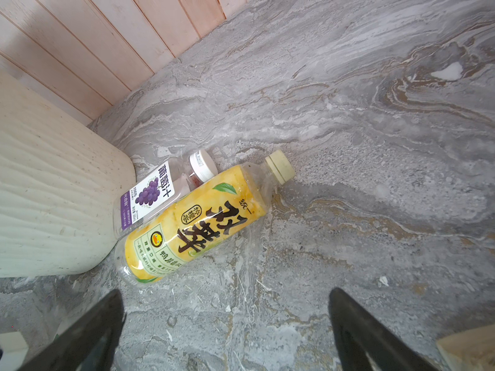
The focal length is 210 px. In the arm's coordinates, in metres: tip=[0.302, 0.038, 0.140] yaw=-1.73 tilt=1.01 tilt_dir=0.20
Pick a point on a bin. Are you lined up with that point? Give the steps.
Bin: at (23, 192)
Where the gripper would land if lowered vertically: (288, 294)
Gap right in the image ≈ -0.229 m
Gap up in the image ≈ 0.092 m
Image right, in the arm's axes = (cos(yaw), sin(yaw)) = (cos(-1.73), sin(-1.73)) = (-0.159, -0.987)
Image up, in the arm's axes = (-sin(yaw), cos(yaw)) = (0.987, -0.159)
Move = gap right × image right + gap up × image up = -0.229 × (-0.159, -0.987) + 0.092 × (0.987, -0.159) = (0.127, 0.211) m
Target = tip + move = (0.302, 0.038) + (0.127, 0.211) = (0.429, 0.249) m
Distance to move = √(0.127² + 0.211²) = 0.246 m
Lined up (within 0.02 m)? 0.246 ≥ 0.02, so no
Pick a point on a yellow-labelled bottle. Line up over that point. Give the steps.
Yellow-labelled bottle: at (199, 221)
Where the gripper would land if lowered vertically: (288, 294)
Gap right in the image ≈ -0.062 m
Gap up in the image ≈ 0.060 m
Image right, in the arm's axes = (cos(yaw), sin(yaw)) = (cos(-1.73), sin(-1.73)) = (-0.159, -0.987)
Image up, in the arm's axes = (-sin(yaw), cos(yaw)) = (0.987, -0.159)
Move = gap right × image right + gap up × image up = -0.062 × (-0.159, -0.987) + 0.060 × (0.987, -0.159) = (0.069, 0.052) m
Target = tip + move = (0.302, 0.038) + (0.069, 0.052) = (0.371, 0.090) m
Distance to move = √(0.069² + 0.052²) = 0.086 m
Lined up before moving (within 0.02 m)? 0.086 ≥ 0.02, so no
